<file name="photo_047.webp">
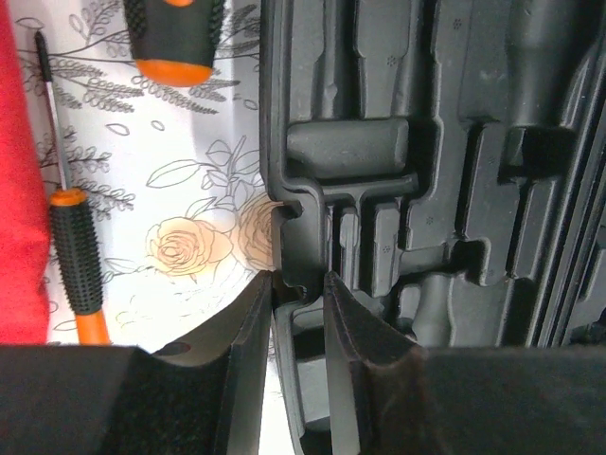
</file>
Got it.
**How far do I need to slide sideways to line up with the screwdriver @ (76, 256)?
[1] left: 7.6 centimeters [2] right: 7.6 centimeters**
[1] left: 7.6 centimeters

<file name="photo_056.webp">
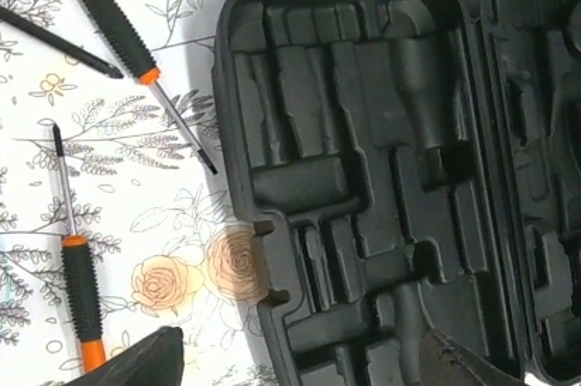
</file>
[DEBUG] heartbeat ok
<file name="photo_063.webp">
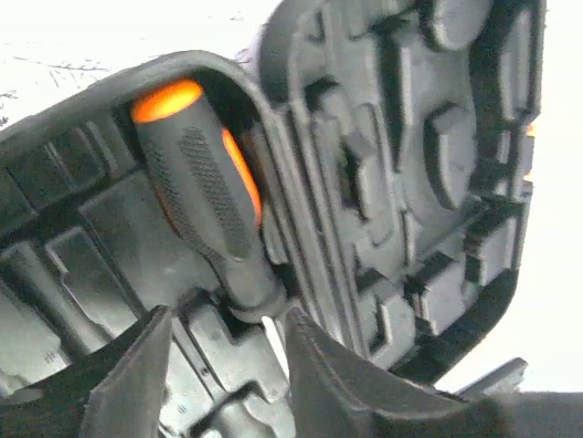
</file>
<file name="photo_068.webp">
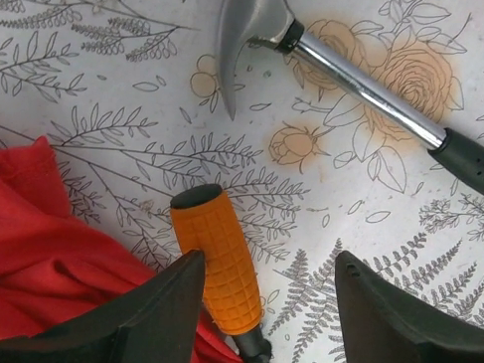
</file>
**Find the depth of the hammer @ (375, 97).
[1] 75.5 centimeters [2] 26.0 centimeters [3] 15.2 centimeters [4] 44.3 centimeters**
[3] 15.2 centimeters

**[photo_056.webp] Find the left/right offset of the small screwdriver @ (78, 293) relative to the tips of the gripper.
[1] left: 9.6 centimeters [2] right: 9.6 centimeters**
[1] left: 9.6 centimeters

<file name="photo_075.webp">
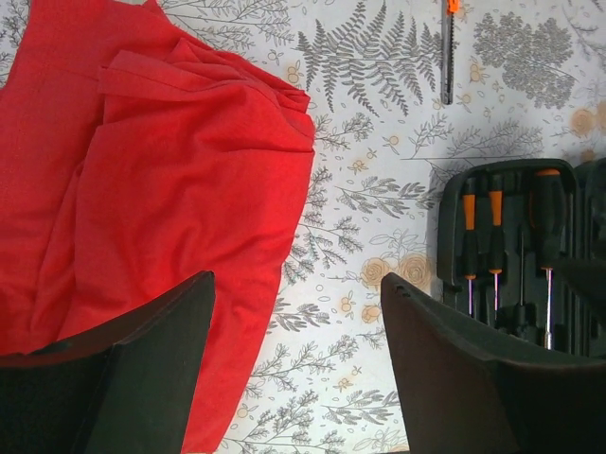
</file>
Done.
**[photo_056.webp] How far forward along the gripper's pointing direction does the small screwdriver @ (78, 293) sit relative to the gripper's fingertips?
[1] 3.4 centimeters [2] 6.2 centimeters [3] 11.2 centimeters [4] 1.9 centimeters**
[2] 6.2 centimeters

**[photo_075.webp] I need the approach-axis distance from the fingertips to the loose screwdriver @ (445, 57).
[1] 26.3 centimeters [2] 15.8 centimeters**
[1] 26.3 centimeters

